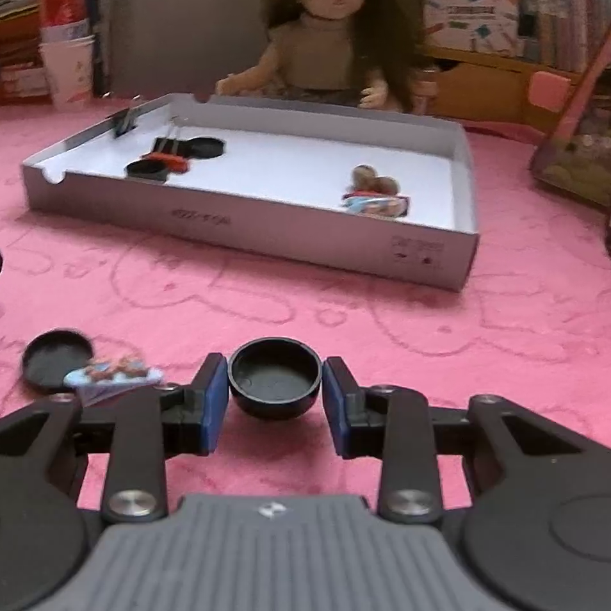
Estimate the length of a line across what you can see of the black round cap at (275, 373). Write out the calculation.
Physical span ~ 2.7 cm
Edges: (275, 337), (275, 419)
Apparent span = 419 - 337 = 82 px
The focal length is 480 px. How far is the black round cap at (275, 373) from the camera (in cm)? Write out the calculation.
Depth = focal length * physical span / apparent span = 480 * 2.7 / 82 = 15.8 cm
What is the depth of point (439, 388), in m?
0.184
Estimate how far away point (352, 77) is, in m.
0.470
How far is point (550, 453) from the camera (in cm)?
6.8
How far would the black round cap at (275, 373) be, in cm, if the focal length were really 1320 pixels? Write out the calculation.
Depth = focal length * physical span / apparent span = 1320 * 2.7 / 82 = 43.5 cm
